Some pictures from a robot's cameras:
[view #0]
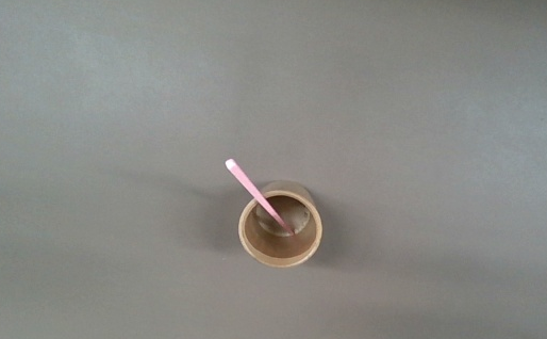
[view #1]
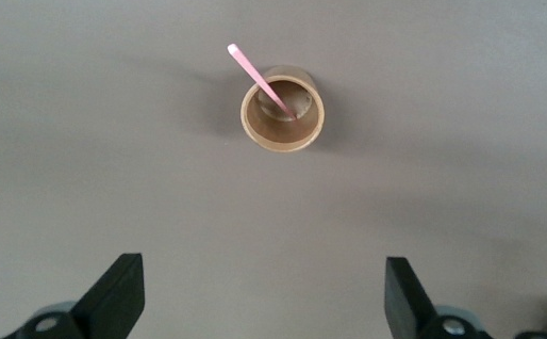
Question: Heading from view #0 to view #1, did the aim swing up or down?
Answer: down

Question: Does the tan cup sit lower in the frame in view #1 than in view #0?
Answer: no

